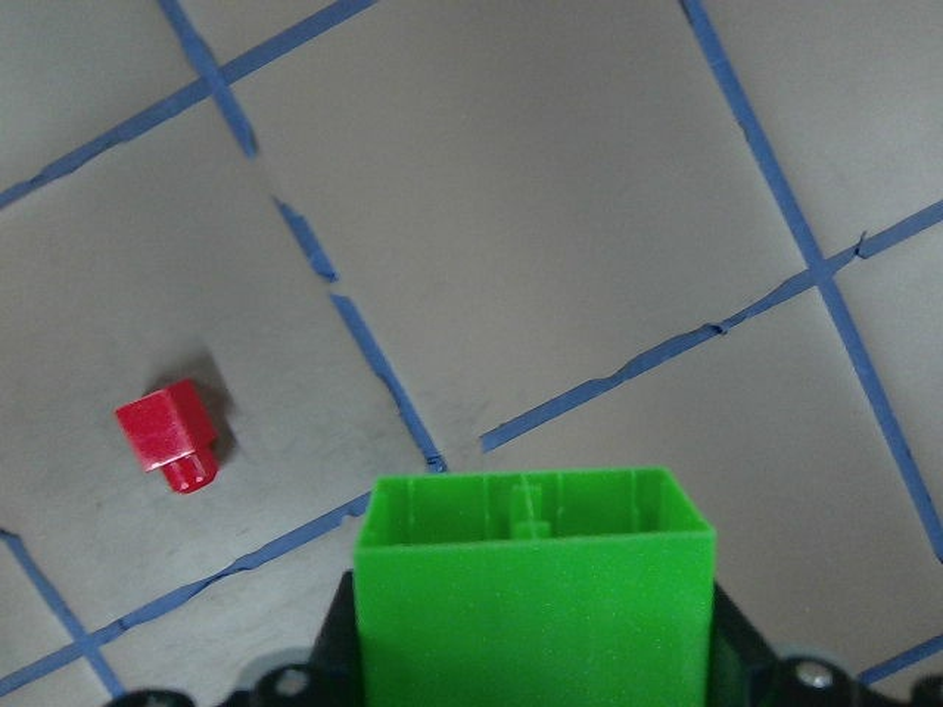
in the frame, does the red block near column 168, row 427 sit left or right of the green block near column 535, row 588?
=> Left.
Looking at the green block near column 535, row 588, would the red block near column 168, row 427 have to come closer to the camera or go farther from it to end up there?
=> Closer.
